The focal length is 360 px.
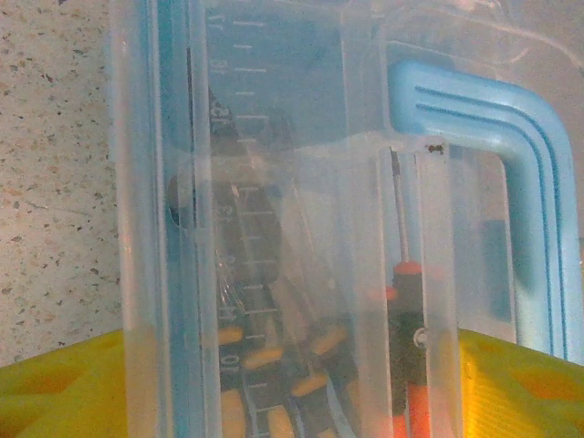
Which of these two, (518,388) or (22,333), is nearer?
(518,388)

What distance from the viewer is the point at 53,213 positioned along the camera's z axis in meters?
0.167

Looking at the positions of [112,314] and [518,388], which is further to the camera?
[112,314]

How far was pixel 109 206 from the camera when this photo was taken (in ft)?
0.582

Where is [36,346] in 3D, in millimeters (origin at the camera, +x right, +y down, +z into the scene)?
(-118, 59, 162)

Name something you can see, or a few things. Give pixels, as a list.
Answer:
- black-and-orange grip (407, 301)

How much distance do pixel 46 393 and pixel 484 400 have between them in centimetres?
8.4

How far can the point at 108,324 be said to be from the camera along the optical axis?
0.573 feet

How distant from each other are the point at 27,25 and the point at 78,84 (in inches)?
1.27

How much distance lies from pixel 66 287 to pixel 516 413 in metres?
0.181

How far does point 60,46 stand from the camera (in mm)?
171

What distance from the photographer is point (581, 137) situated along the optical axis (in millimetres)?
255

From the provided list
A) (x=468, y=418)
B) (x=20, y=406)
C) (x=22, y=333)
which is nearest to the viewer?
(x=20, y=406)

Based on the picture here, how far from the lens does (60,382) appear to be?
0.068 m

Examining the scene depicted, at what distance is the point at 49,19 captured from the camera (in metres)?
0.170

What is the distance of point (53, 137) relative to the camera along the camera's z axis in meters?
0.168

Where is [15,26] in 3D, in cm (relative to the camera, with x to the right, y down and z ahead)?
(-12.9, -8.9, 16.4)

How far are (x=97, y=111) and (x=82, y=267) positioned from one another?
0.255 ft
